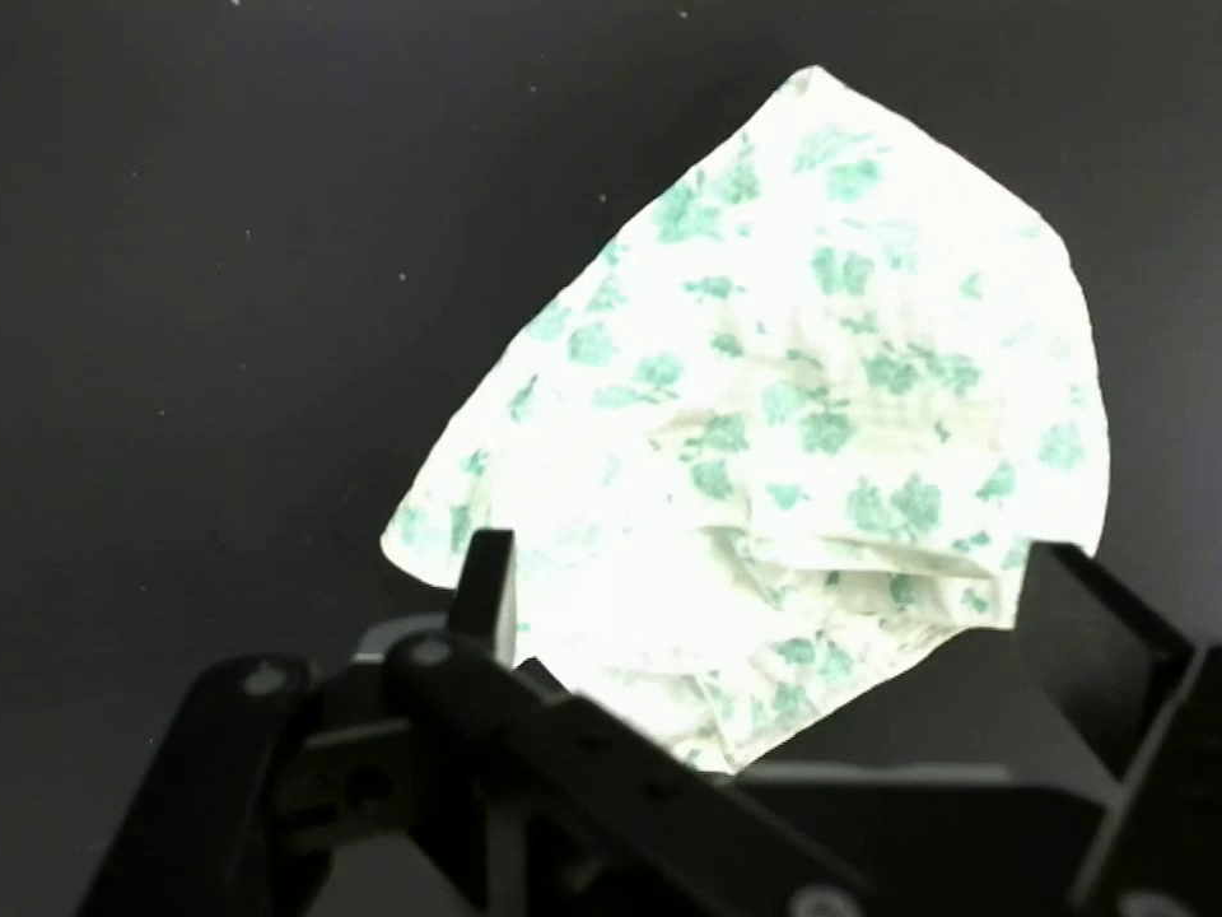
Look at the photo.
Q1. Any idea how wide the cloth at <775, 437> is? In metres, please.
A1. 0.193 metres

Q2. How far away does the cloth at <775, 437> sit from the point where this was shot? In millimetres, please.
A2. 252 millimetres

